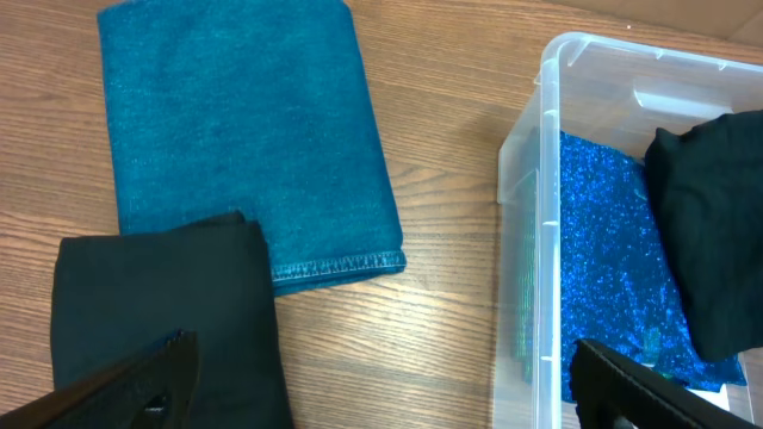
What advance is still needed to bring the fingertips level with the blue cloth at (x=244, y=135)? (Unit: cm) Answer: 25.1
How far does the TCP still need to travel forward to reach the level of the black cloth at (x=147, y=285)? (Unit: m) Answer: 0.141
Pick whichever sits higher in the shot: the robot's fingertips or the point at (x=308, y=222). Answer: the point at (x=308, y=222)
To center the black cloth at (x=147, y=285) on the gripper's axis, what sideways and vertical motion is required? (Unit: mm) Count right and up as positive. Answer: (-158, -84)
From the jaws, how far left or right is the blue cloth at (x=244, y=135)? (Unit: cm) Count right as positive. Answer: -11.6
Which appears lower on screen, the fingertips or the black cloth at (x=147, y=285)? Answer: the fingertips
